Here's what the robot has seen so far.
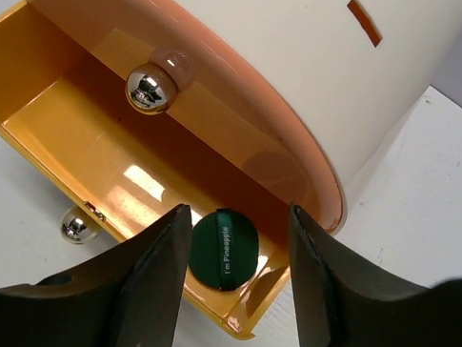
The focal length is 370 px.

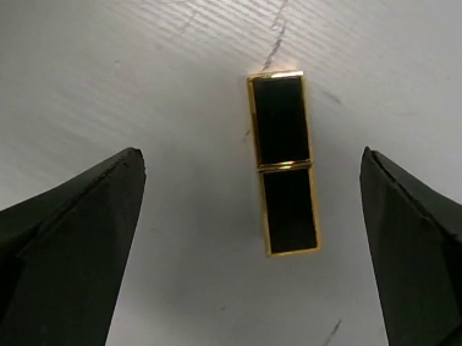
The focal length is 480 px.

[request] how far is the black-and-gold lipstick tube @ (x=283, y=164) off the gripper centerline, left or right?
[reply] 11 millimeters right.
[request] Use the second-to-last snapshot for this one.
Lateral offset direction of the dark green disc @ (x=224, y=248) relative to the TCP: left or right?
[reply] Left.
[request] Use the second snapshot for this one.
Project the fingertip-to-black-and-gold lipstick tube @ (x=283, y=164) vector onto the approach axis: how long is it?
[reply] 22 millimeters.
